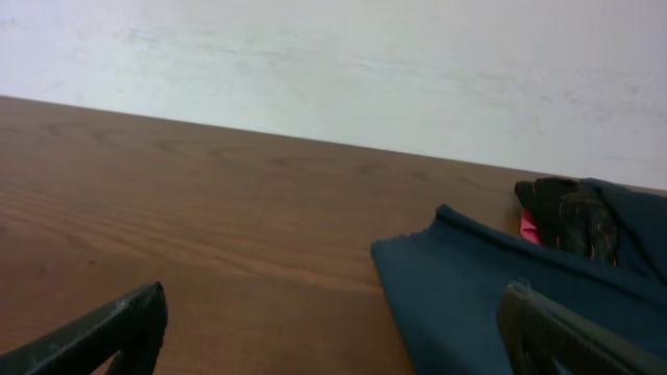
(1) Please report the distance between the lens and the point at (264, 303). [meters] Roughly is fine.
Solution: 0.30m
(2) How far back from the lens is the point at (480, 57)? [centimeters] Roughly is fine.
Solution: 53cm
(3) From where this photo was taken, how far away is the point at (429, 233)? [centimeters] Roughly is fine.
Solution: 41cm
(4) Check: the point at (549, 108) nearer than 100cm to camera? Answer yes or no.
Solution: yes
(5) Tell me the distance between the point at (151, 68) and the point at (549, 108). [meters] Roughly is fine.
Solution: 0.69m
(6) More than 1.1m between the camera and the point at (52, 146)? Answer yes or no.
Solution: no
